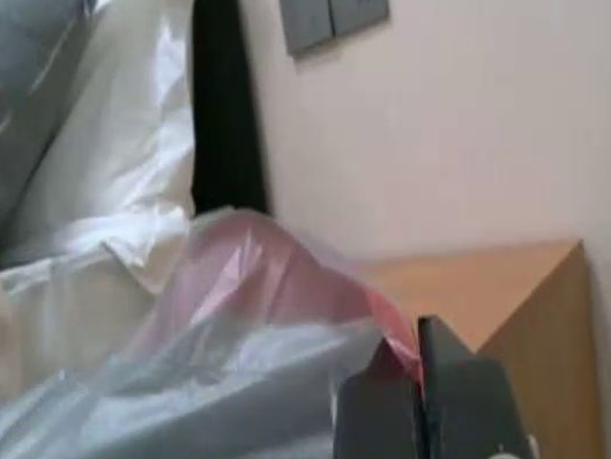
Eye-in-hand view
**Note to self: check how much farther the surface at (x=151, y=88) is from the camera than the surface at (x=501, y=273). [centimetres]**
26.4 cm.

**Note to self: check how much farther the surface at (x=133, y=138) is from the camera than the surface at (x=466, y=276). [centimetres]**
22.1 cm.

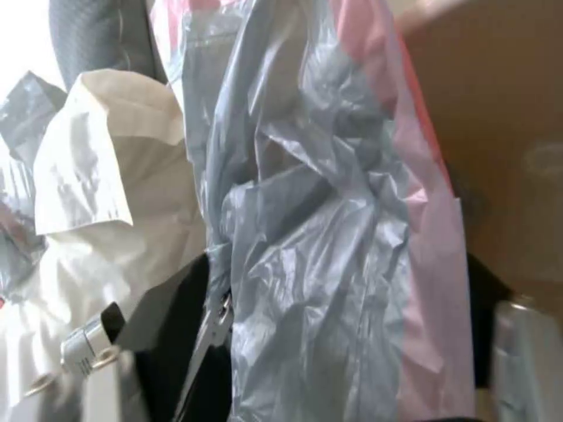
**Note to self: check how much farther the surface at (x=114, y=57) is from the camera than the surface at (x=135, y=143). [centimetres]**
17.5 cm.

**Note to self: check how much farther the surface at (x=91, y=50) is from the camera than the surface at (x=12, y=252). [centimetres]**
13.9 cm.

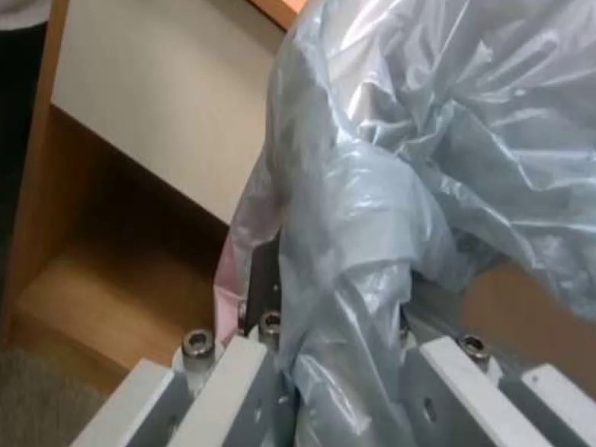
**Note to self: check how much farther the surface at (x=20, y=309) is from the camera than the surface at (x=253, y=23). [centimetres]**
15.2 cm.

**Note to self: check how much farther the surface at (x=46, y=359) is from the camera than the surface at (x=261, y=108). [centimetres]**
17.0 cm.

